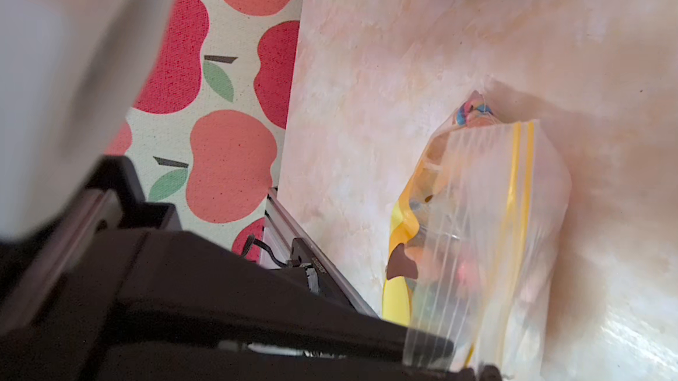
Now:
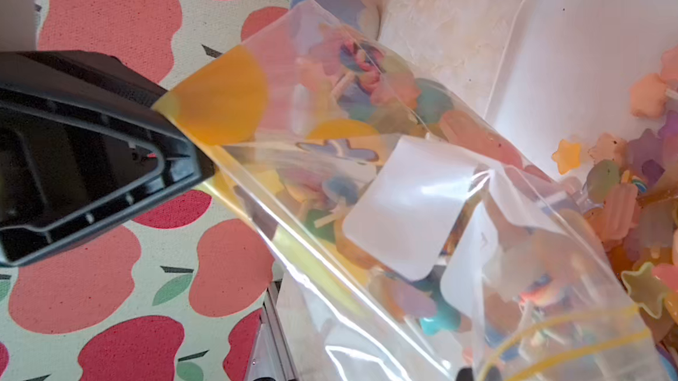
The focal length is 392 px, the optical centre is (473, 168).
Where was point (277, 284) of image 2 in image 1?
[275, 188]
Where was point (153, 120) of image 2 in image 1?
moved
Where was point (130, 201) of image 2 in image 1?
moved
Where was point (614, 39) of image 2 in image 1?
out of view
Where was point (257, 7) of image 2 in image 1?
out of view
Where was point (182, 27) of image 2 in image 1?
out of view
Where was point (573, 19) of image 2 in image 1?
out of view
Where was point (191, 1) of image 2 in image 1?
out of view
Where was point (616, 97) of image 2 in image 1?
out of view
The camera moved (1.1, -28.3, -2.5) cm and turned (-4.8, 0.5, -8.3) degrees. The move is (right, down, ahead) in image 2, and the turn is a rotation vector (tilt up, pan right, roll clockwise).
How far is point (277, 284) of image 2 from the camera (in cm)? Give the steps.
Same point in image 1: (275, 188)
Lens distortion: small, but non-square pixels can throw off triangulation
Depth by eye: about 75.3 cm
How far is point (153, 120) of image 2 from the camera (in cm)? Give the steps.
Same point in image 1: it moved, so can't triangulate
Depth by eye: about 12.4 cm
